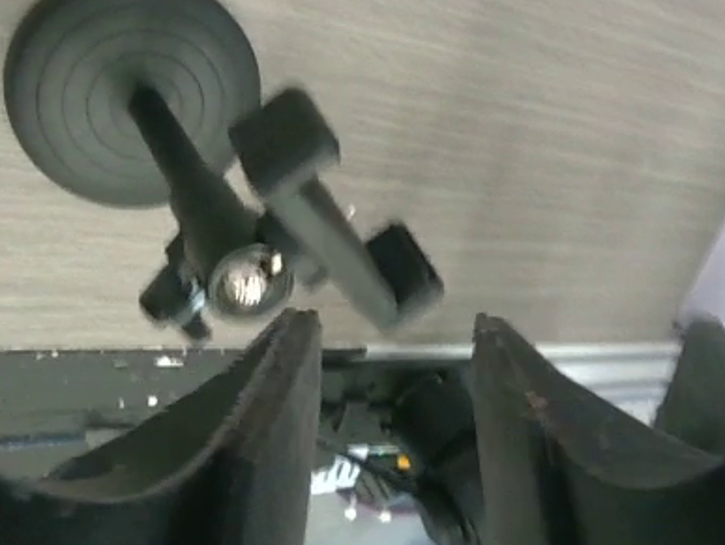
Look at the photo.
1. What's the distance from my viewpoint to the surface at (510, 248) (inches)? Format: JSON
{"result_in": 20}
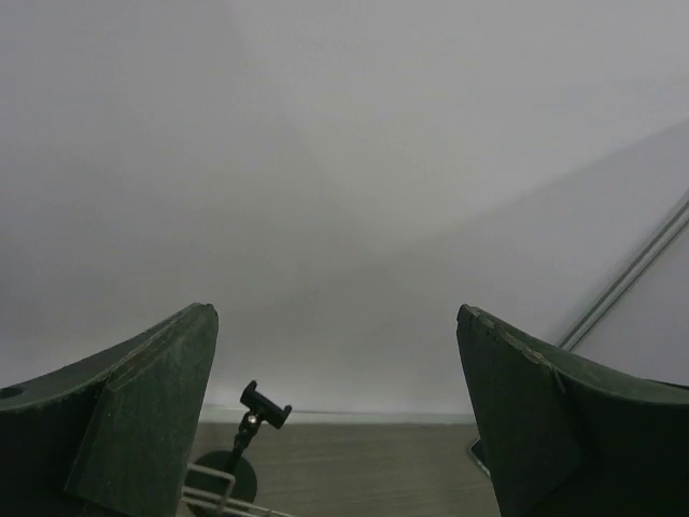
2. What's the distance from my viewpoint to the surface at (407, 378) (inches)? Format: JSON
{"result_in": 36}
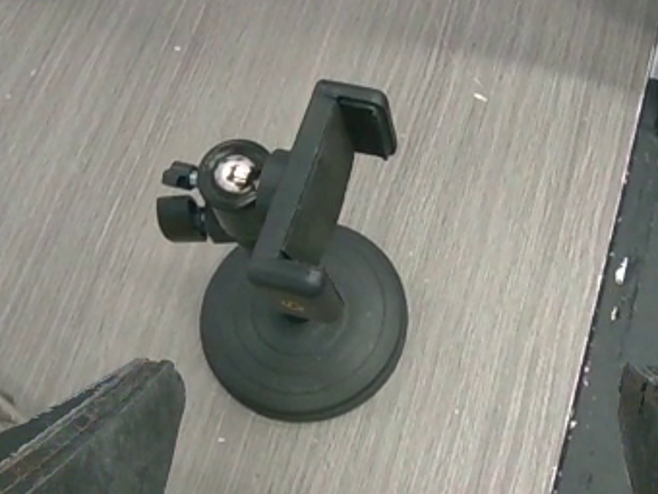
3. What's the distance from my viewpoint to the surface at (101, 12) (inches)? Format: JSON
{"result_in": 20}
